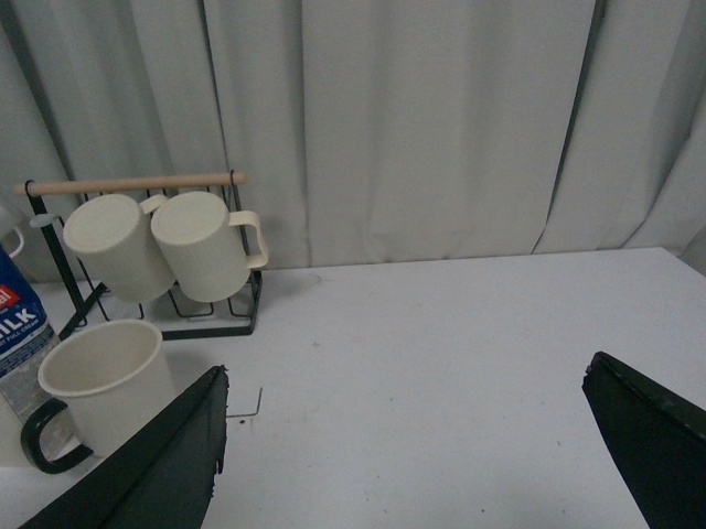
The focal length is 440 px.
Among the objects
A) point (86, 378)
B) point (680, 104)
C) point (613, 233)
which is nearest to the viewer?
point (86, 378)

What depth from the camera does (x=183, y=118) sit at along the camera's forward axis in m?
0.500

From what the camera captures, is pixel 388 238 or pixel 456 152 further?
pixel 388 238

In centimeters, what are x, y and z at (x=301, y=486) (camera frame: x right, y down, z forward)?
(-4.2, 17.7, 35.7)

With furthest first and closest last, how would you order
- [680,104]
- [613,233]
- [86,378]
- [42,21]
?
[613,233]
[680,104]
[42,21]
[86,378]

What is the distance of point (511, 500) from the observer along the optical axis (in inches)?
13.53

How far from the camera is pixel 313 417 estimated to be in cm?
42.0

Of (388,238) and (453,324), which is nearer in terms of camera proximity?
(453,324)

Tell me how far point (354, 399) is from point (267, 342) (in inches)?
5.41

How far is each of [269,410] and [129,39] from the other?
1.346 feet

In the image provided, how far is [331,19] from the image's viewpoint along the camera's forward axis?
45.6 centimetres

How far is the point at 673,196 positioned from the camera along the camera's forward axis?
2.045 ft

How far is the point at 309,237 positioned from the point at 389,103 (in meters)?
0.214

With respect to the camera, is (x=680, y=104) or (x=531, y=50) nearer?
(x=531, y=50)

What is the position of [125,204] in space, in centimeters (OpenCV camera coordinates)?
(-23.1, -6.6, 44.2)

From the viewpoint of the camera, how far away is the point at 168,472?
2.90 inches

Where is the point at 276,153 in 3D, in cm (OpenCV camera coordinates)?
(-9.5, -14.4, 54.3)

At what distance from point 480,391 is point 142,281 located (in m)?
0.370

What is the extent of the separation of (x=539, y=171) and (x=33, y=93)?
617mm

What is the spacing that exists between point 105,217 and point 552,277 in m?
0.575

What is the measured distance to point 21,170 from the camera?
52.2cm

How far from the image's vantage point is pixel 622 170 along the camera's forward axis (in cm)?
58.5

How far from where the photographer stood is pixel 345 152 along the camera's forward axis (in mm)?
545
